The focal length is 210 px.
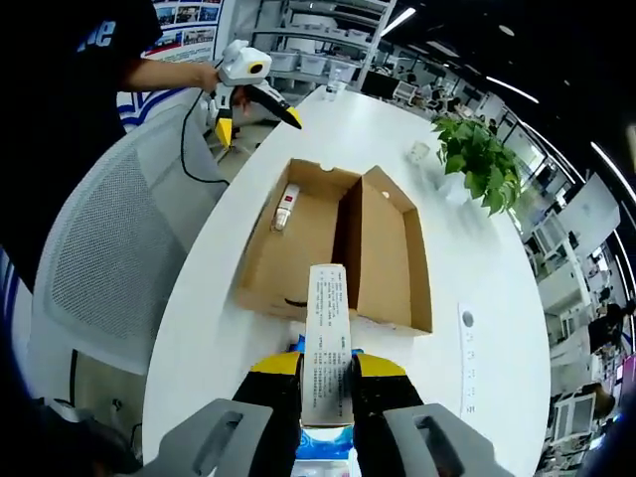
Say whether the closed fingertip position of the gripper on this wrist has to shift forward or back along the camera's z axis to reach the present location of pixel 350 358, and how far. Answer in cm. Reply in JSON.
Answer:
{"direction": "back", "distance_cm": 2.0}

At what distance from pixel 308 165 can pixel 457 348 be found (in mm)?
492

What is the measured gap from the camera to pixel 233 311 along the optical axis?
29.6cm

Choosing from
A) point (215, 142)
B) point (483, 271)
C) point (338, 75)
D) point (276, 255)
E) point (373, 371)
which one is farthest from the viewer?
point (215, 142)

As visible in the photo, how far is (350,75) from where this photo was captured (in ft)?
5.076

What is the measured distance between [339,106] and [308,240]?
0.932m

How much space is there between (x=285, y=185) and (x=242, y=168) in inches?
6.30

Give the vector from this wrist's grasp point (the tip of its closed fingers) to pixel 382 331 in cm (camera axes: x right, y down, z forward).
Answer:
(8.3, 7.6, 20.9)

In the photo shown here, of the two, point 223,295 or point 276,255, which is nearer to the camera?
point 223,295

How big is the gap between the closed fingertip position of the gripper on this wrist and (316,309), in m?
0.028

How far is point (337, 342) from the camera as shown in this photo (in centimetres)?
11.4

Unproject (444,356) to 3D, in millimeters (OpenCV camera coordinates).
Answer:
(232, 199, 334)

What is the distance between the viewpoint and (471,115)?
3.858m

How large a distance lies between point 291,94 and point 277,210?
7.987 ft

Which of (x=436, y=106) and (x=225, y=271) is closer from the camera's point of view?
(x=225, y=271)

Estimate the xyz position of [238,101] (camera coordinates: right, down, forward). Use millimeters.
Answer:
(-170, -293, 296)

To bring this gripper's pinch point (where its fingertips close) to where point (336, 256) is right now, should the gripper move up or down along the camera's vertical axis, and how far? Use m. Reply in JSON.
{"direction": "up", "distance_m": 0.052}

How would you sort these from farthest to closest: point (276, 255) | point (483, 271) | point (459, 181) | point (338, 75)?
point (338, 75), point (459, 181), point (483, 271), point (276, 255)

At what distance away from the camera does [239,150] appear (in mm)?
1698

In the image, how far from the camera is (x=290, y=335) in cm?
30.0

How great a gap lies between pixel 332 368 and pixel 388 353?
260 millimetres

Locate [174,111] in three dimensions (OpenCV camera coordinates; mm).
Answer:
(-274, -258, 234)

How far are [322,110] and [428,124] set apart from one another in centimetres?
98.6

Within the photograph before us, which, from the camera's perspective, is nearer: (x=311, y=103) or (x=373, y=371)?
(x=373, y=371)

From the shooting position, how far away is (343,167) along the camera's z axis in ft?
1.867

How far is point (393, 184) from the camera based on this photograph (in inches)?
16.70

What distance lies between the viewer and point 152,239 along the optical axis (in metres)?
0.258
